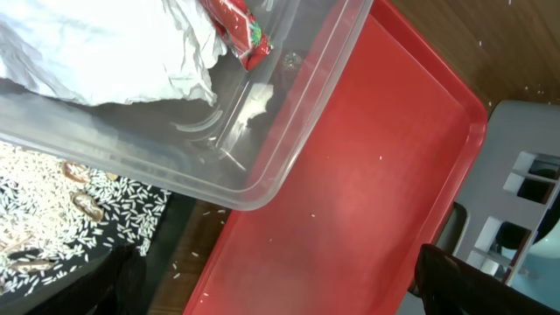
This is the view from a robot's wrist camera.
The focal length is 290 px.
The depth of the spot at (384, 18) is 280 mm.
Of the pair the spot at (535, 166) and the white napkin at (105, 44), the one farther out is the spot at (535, 166).
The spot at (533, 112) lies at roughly 379 mm from the camera.
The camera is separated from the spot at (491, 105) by 406 mm.
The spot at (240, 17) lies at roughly 203 mm from the camera.
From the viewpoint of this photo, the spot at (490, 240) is 369 mm away.
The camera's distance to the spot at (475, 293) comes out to 66 mm.
